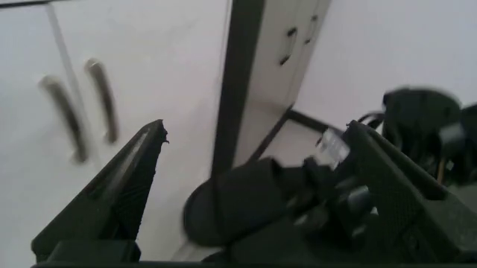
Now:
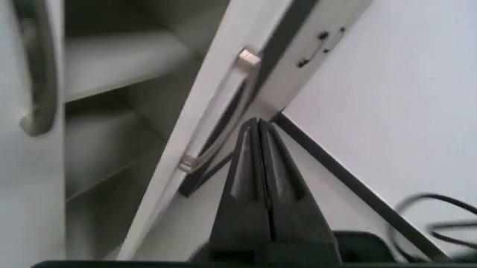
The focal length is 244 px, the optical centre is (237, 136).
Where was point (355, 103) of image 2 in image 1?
[355, 76]
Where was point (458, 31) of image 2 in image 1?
out of view
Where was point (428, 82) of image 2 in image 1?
[414, 32]
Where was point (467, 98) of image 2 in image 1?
[460, 32]
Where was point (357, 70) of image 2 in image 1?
[344, 46]
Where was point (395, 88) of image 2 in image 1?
[386, 49]
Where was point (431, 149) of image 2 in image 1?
[447, 92]
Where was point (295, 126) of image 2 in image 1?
[310, 116]
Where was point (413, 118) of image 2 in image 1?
[415, 70]
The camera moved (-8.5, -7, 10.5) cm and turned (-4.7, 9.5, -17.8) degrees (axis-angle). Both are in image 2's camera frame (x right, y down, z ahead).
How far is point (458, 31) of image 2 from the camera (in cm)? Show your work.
Match in image 1: out of view, so can't triangulate
Depth by eye ≈ 78.9 cm
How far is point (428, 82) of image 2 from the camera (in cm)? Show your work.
Match in image 1: (414, 32)
Lens distortion: small
Without the rotation = (414, 32) rotated by (4.7, -9.5, 17.8) degrees = (386, 70)
Parallax in x = 386 - 428 = -42 px
Pixels from centre = 386 - 237 = 149 px
Depth = (focal length * move right - pixels from centre * move ahead) / parallax = (244 * (-8.5) - 149 * 10.5) / (-42) = (-2074 - 1564.5) / (-42) = -3638.5 / (-42) = 86.6 cm
